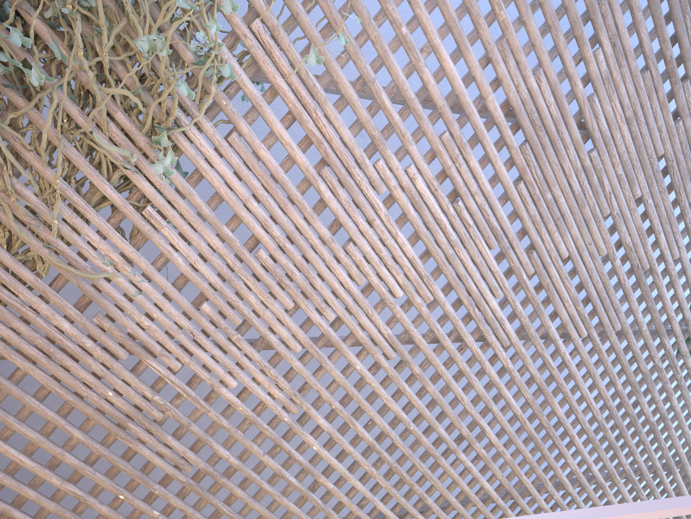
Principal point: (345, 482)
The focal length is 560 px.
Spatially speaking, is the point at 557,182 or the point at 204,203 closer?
the point at 204,203

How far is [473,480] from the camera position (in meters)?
2.56

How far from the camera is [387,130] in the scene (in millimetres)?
1780

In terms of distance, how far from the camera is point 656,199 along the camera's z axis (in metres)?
2.28

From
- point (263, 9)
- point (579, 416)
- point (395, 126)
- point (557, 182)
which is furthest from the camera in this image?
point (579, 416)

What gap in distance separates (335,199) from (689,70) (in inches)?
60.5

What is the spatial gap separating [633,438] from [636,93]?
5.05 ft

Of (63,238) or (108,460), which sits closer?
(63,238)

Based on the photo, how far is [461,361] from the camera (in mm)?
2181

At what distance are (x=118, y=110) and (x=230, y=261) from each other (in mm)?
450

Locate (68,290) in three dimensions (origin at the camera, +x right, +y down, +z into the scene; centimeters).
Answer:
(-138, -96, 276)

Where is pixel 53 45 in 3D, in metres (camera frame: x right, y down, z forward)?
(-0.68, -1.02, 1.30)

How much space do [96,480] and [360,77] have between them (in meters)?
1.49

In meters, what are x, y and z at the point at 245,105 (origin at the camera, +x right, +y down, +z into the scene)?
(-0.48, -1.82, 2.68)

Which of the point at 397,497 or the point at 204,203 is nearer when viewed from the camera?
the point at 204,203

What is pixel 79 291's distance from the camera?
2.77m

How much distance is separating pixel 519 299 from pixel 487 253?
1672 millimetres

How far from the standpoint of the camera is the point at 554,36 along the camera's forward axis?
1837 mm

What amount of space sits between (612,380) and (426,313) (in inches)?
44.0

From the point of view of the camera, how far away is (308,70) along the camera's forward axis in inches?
61.7

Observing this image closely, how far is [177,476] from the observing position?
6.16ft

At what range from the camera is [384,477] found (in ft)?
7.66

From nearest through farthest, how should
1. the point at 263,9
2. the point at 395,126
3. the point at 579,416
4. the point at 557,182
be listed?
1. the point at 263,9
2. the point at 395,126
3. the point at 557,182
4. the point at 579,416
